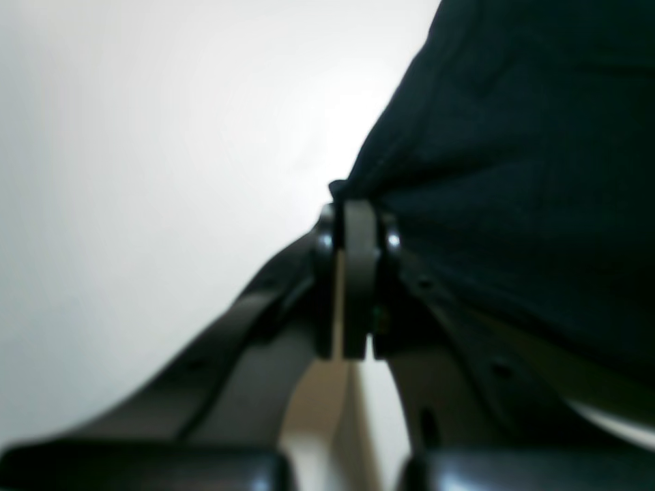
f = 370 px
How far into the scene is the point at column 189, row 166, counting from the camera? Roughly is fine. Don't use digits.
seventeen centimetres

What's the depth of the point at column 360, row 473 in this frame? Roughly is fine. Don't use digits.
thirteen centimetres

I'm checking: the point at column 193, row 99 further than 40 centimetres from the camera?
no

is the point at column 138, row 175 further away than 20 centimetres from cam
no

